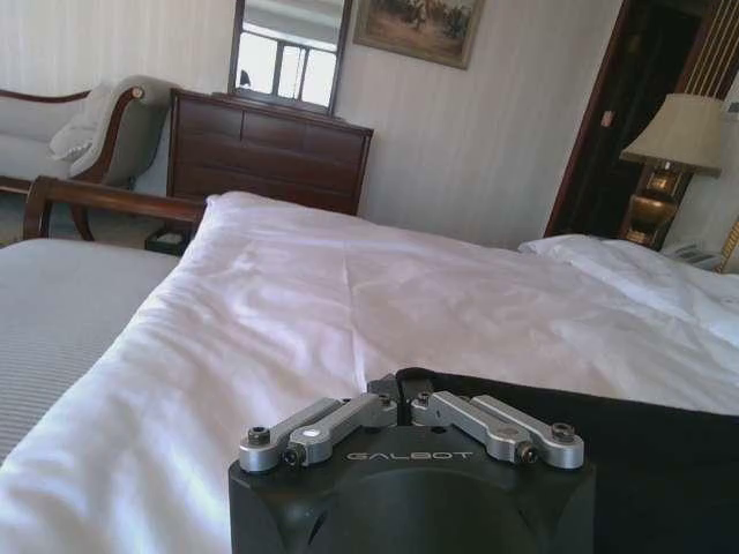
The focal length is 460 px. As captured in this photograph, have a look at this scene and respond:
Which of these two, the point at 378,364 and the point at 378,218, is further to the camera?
the point at 378,218

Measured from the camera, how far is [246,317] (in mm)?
638

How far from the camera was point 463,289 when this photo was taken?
35.80 inches

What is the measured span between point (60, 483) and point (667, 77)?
3.71 m

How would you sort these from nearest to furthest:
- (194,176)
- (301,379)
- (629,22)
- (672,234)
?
(301,379), (672,234), (194,176), (629,22)

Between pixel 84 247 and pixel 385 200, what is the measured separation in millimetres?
2349

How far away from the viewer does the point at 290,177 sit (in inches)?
105.87

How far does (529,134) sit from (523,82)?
35.5cm

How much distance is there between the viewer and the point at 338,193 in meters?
2.76

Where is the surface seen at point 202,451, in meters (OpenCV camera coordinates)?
(-0.141, 0.141, 0.379)

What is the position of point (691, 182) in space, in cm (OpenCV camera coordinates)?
(160.8, -50.7, 226.6)

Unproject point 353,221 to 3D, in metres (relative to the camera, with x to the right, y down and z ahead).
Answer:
(-0.049, -0.176, 1.282)

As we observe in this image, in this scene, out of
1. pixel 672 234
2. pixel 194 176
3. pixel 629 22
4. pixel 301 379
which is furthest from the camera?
pixel 629 22

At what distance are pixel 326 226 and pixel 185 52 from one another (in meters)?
2.36

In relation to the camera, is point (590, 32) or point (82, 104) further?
point (590, 32)

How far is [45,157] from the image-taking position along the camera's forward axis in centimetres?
236.0

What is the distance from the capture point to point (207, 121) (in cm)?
253.4

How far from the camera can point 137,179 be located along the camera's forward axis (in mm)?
2964

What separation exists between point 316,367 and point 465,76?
3.04m

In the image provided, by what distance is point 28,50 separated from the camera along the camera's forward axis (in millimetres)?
2705

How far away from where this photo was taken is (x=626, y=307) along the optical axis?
1049 mm

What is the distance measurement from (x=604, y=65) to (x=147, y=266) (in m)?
3.22
